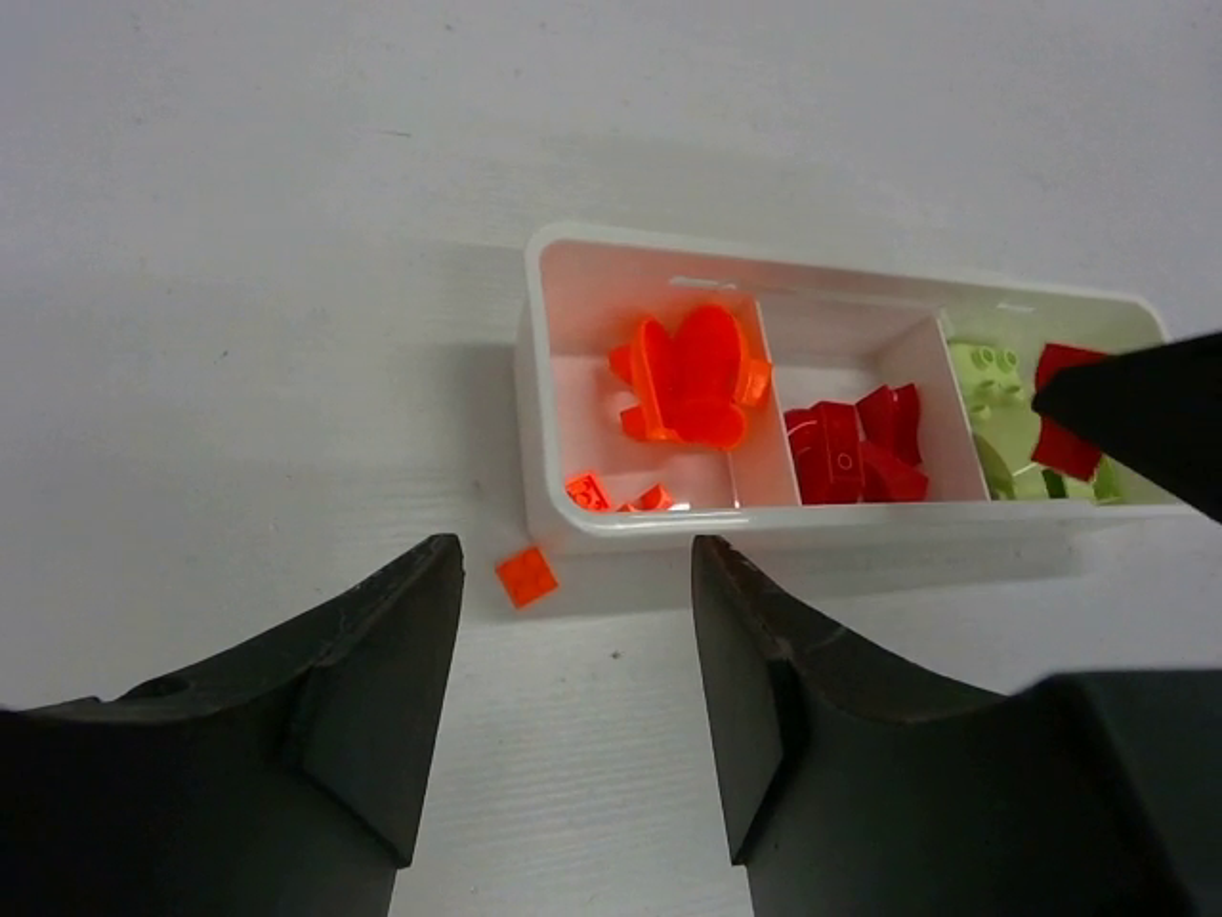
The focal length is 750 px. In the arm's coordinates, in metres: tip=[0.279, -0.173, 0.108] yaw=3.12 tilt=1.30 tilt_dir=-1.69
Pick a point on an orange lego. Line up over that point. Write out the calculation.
Orange lego: at (527, 577)
Spot straight below the gripper: (491, 638)
Error right in the picture ≈ 0.011 m
Error up in the picture ≈ 0.020 m
Picture right, in the arm's axes = (cos(yaw), sin(yaw)) = (cos(3.12), sin(3.12)) = (-1.000, 0.022)
Picture up, in the arm's axes = (-sin(yaw), cos(yaw)) = (-0.022, -1.000)
Move = error right × picture right + error up × picture up = 0.011 × (-1.000, 0.022) + 0.020 × (-0.022, -1.000) = (-0.011, -0.020) m
New position = tip + move = (0.279, -0.173) + (-0.011, -0.020) = (0.268, -0.193) m
Length of the move = √((-0.011)² + (-0.020)²) = 0.023 m
Lined up before the move (within 0.02 m)? 0.023 ≥ 0.02, so no
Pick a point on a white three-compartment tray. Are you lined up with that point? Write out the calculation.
White three-compartment tray: at (842, 333)
Spot straight below the gripper: (491, 638)
Error right in the picture ≈ 0.128 m
Error up in the picture ≈ 0.122 m
Picture right, in the arm's axes = (cos(yaw), sin(yaw)) = (cos(3.12), sin(3.12)) = (-1.000, 0.022)
Picture up, in the arm's axes = (-sin(yaw), cos(yaw)) = (-0.022, -1.000)
Move = error right × picture right + error up × picture up = 0.128 × (-1.000, 0.022) + 0.122 × (-0.022, -1.000) = (-0.131, -0.119) m
New position = tip + move = (0.279, -0.173) + (-0.131, -0.119) = (0.148, -0.292) m
Length of the move = √((-0.131)² + (-0.119)²) = 0.177 m
Lined up (within 0.02 m)? 0.177 ≥ 0.02, so no
